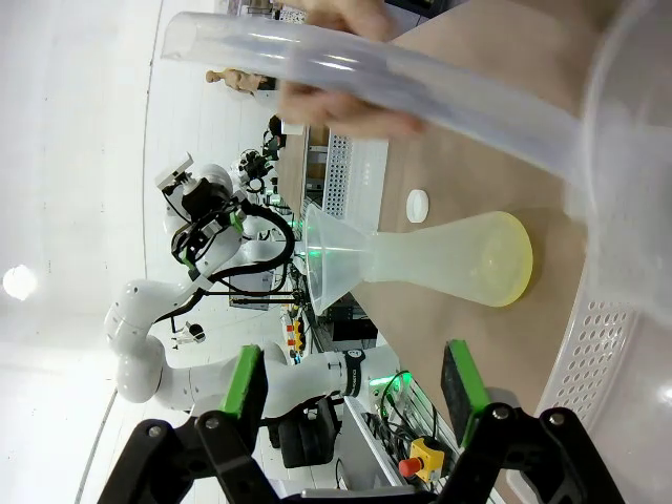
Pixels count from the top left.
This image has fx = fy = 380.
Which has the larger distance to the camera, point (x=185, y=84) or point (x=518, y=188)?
point (x=185, y=84)
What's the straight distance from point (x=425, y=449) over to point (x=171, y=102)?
448 centimetres
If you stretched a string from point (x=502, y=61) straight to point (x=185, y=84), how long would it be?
445 centimetres
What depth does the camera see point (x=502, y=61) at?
39 centimetres
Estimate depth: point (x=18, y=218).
369 centimetres
